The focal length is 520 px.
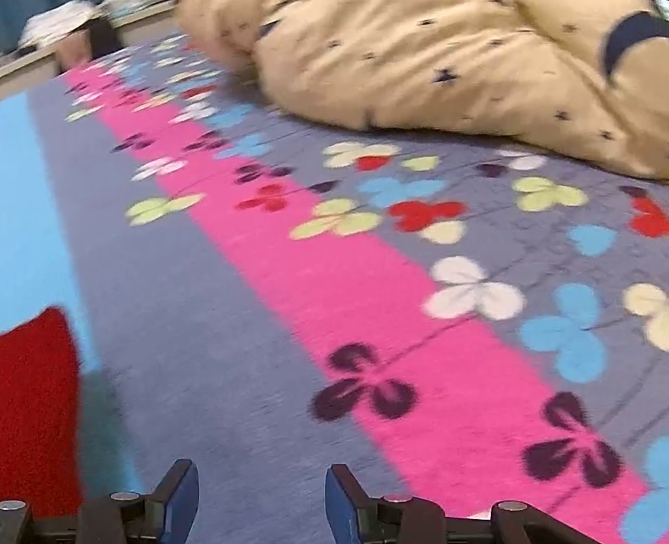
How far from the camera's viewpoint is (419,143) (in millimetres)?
569

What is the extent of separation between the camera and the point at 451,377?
0.976 ft

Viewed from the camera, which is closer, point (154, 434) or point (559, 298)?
point (154, 434)

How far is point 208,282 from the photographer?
1.308ft

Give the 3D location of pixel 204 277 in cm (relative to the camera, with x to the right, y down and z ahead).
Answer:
(-10.4, 0.3, 40.7)

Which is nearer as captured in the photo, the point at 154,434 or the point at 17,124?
the point at 154,434

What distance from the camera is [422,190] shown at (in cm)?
48.5

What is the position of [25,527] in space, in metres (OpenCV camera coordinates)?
(-0.053, 0.043, 0.070)

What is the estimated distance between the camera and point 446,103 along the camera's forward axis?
1.731ft

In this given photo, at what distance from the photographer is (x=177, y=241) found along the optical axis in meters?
0.457

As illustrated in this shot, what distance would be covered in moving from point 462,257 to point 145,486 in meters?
0.276

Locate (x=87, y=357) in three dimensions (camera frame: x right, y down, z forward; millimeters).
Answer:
(-178, 58, 342)

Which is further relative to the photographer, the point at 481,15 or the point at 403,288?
the point at 481,15

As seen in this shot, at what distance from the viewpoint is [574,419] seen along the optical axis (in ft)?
0.865

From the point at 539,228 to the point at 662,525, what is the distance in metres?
0.262

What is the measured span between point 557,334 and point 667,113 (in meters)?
0.287

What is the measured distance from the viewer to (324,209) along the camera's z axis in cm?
47.5

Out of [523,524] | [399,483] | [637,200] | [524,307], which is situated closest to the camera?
[523,524]

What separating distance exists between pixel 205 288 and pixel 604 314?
29.6cm

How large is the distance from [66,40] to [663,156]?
1942 millimetres

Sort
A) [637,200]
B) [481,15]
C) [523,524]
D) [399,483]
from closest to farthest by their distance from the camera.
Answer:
[523,524]
[399,483]
[637,200]
[481,15]

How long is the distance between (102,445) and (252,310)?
0.463ft

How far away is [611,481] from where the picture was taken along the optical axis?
0.752 feet
